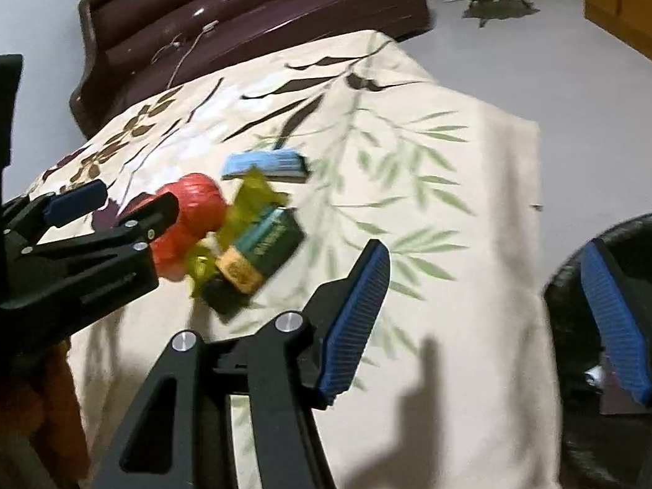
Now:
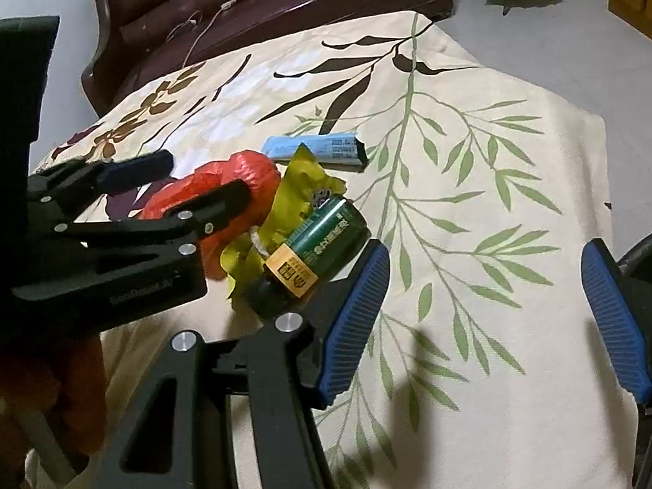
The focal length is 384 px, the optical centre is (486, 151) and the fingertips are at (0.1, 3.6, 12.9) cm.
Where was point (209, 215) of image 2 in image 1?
[150, 223]
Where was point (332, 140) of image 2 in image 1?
[279, 156]
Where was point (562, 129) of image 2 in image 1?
[486, 137]
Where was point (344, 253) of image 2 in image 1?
[287, 253]
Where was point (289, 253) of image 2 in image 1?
[236, 254]
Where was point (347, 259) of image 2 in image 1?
[287, 259]
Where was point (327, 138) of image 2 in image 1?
[275, 154]
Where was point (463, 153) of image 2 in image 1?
[392, 162]
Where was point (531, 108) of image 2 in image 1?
[460, 118]
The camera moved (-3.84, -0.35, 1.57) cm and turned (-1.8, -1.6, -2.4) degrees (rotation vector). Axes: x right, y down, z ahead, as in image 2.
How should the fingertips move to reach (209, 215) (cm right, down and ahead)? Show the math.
Same point in image 1: (150, 223)
Lens distortion: too large to triangulate
Depth by eye ≈ 13.3 cm
Right of the camera ≈ -12.1 cm
Down from the camera ≈ 2.8 cm
Offset = (right, down, depth) - fingertips = (-12.1, 2.8, 13.3) - (0.1, 3.6, 12.9) = (-12.2, -0.8, 0.4) cm
Would the fingertips close on that exact spot? no
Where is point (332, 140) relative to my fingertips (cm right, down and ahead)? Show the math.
Same point in image 1: (279, 156)
Lens distortion: too large to triangulate
Depth by eye ≈ 21.3 cm
Right of the camera ≈ -9.1 cm
Down from the camera ≈ -0.6 cm
Offset = (right, down, depth) - fingertips = (-9.1, -0.6, 21.3) - (0.1, 3.6, 12.9) = (-9.2, -4.2, 8.4) cm
Would the fingertips close on that exact spot? no
